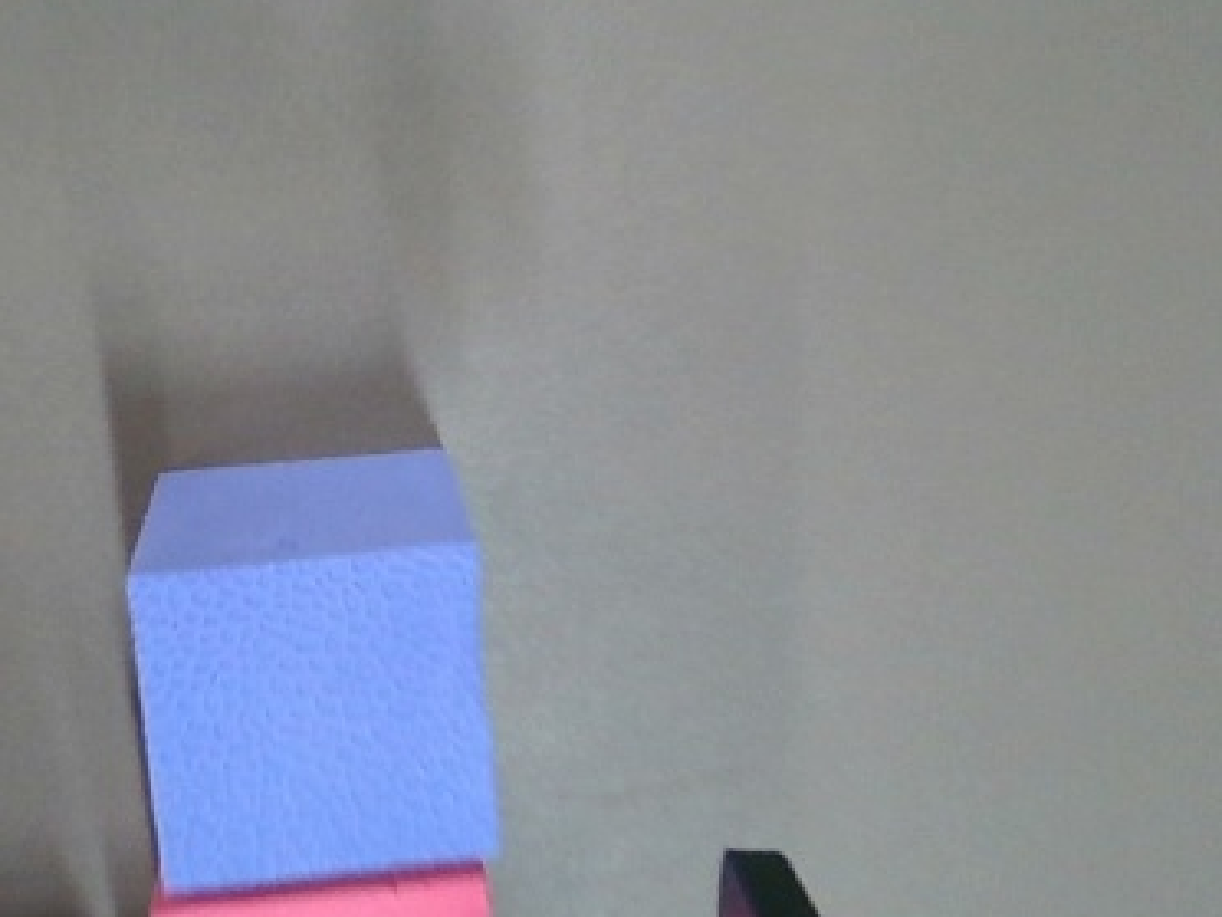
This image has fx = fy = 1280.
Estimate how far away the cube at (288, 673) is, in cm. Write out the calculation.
Physical size ~ 5.4 cm
Edge pixels: (139, 686), (476, 657)
Apparent size = sqrt((476 - 139)**2 + (686 - 657)**2) = 338 px
Distance = focal length * physical size / apparent size = 1280 * 5.4 / 338 = 20.4 cm
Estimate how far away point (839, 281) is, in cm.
26.8
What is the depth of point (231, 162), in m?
0.25
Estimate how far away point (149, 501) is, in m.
0.27
